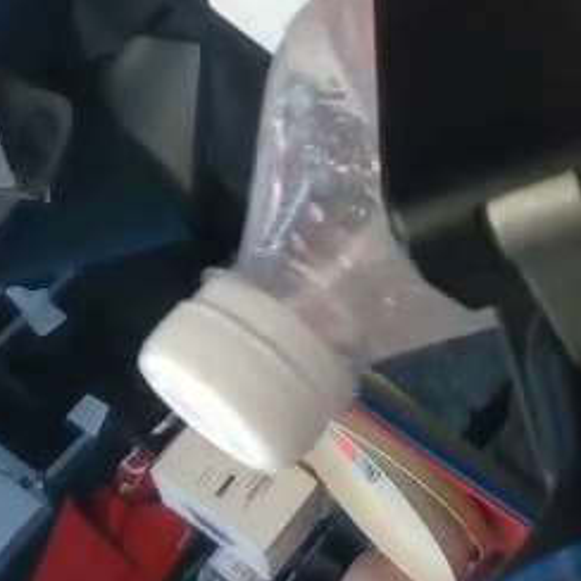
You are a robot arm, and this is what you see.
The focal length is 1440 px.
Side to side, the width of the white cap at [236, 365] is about 3.0 centimetres.
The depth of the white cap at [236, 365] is 21.4 centimetres.
